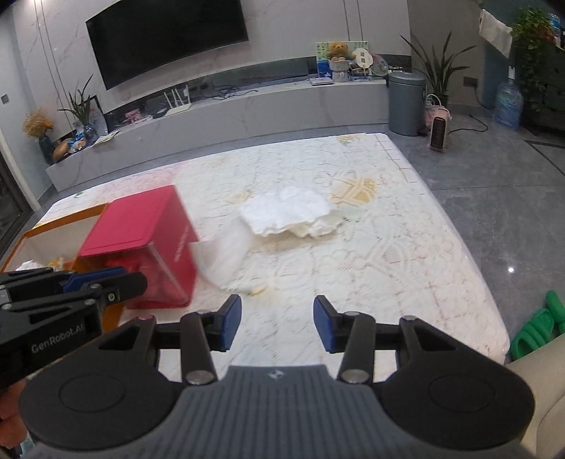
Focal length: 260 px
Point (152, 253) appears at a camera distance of 0.26 m.
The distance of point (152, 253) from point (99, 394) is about 0.24 m.
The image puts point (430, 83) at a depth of 1.45 m.
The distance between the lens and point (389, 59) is 1.48 m.
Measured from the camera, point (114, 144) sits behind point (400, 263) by 1.38 m.
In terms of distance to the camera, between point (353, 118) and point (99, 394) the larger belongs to point (353, 118).
